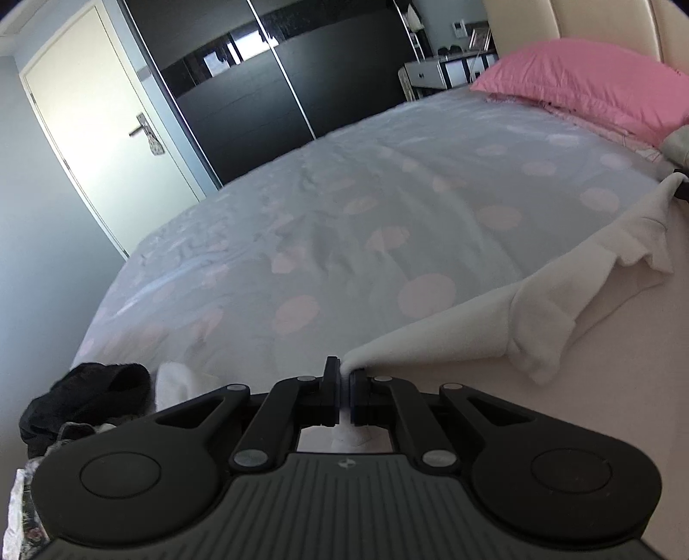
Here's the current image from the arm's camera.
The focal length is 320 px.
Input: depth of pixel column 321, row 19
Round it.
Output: Approximately 1.54m.
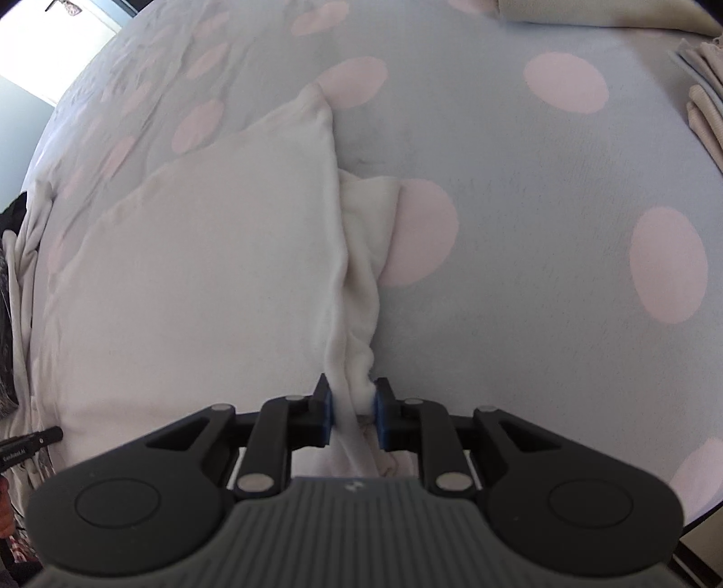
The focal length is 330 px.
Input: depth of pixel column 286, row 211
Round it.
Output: Approximately 0.23m.
